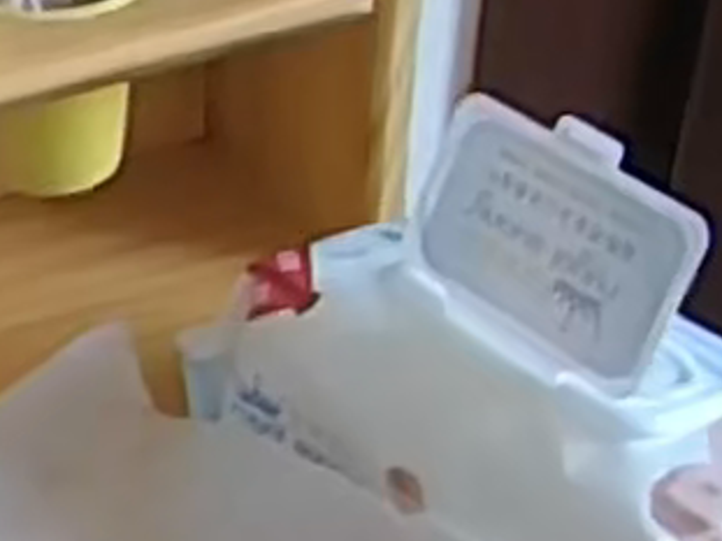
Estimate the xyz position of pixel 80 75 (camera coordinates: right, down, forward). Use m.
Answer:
(-0.085, -0.059, 0.533)

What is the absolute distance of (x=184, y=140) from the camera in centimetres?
72.2

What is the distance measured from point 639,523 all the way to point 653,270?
62 millimetres

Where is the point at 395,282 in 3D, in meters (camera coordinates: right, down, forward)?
(0.010, 0.003, 0.490)

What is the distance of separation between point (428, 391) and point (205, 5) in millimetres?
163

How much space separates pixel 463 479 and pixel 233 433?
90mm

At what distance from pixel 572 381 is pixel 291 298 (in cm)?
8.8

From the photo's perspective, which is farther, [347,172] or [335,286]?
[347,172]

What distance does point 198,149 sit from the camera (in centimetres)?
71.9

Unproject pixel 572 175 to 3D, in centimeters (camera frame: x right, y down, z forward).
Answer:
(5.4, -2.4, 45.0)

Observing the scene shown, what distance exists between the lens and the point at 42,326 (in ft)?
1.995

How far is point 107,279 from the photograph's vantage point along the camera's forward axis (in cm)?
63.1

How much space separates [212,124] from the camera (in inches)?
28.19

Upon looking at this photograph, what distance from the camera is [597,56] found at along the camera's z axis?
34.01 inches

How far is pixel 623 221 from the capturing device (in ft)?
1.439

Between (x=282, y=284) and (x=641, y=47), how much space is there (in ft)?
1.435

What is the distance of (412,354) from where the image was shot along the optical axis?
18.42 inches

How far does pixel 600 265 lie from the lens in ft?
1.448

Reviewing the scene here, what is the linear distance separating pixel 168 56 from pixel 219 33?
2.0 cm
